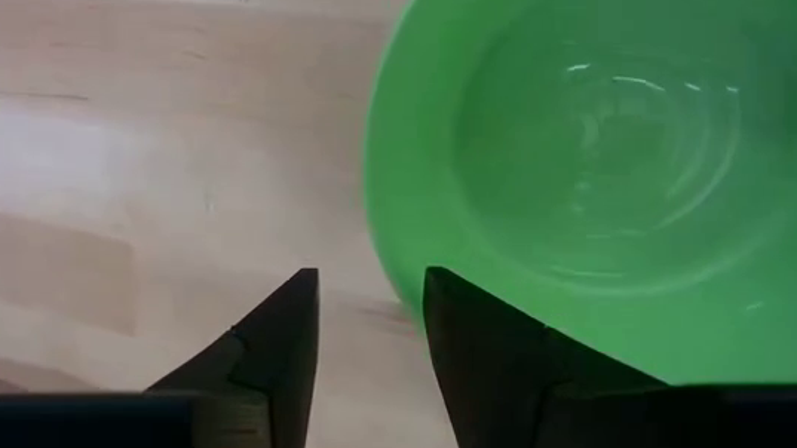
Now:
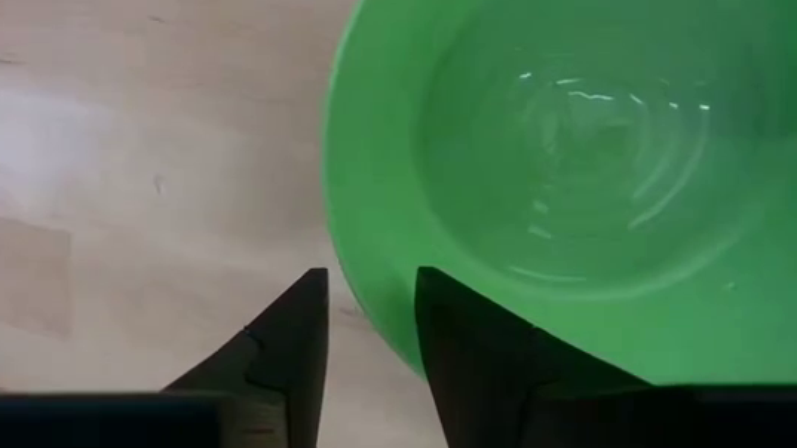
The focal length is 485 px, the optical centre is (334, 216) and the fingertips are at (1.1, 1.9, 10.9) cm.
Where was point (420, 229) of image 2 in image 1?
[457, 228]
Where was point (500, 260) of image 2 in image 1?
[535, 257]
